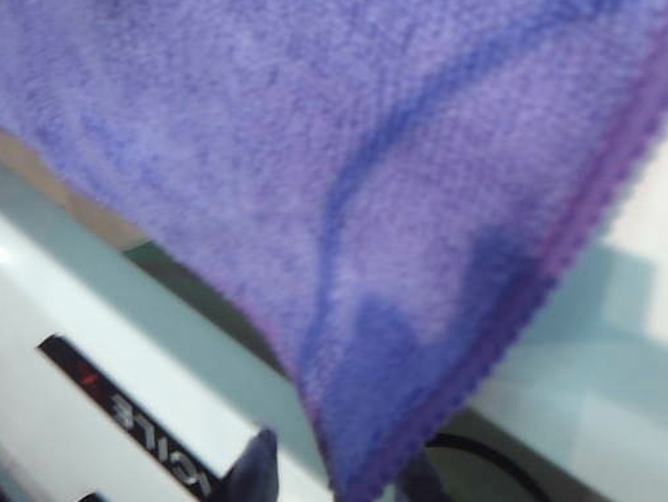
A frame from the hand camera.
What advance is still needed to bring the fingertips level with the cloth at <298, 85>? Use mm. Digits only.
29
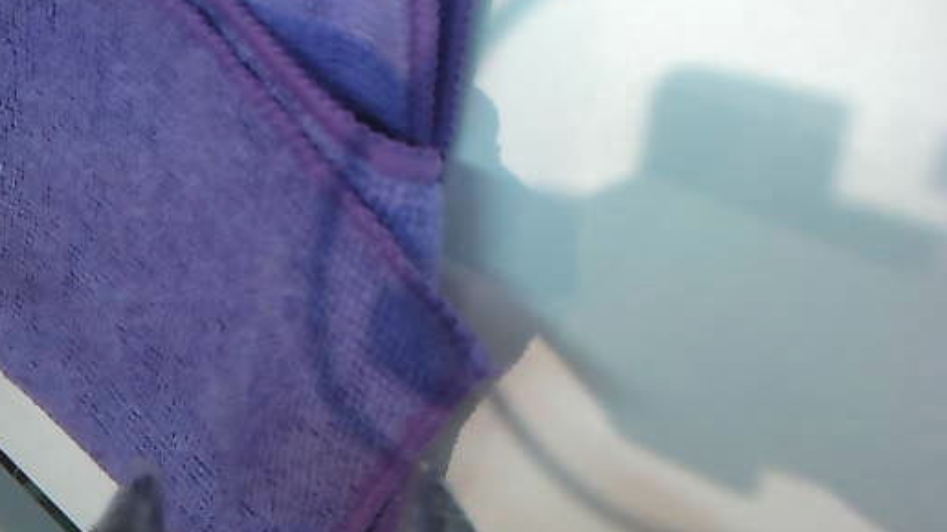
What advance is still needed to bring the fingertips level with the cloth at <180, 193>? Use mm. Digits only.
76
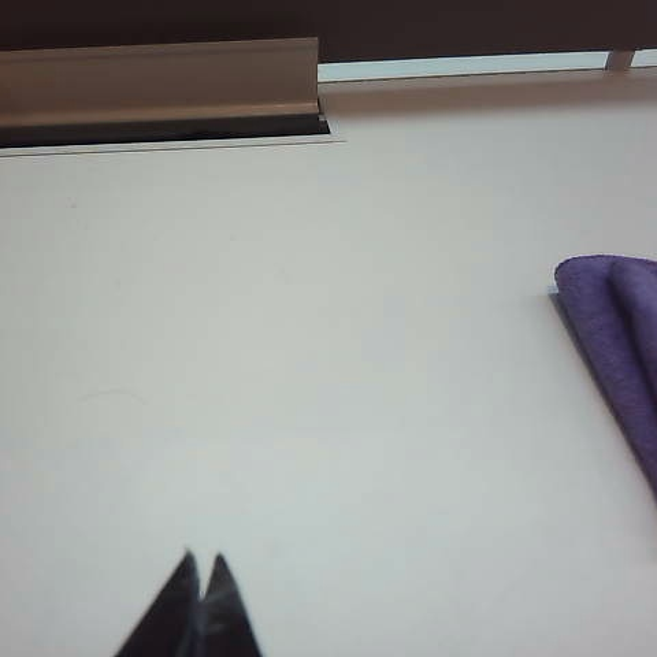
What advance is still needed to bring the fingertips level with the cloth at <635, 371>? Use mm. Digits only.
166
